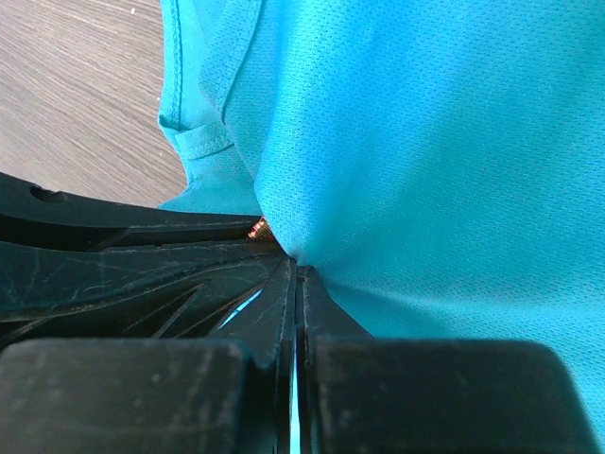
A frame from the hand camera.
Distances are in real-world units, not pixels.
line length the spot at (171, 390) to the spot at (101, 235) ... 0.099m
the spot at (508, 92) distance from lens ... 0.113m
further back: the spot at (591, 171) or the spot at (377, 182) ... the spot at (377, 182)
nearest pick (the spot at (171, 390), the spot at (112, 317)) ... the spot at (171, 390)
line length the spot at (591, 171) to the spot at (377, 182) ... 0.058m
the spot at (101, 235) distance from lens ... 0.119m
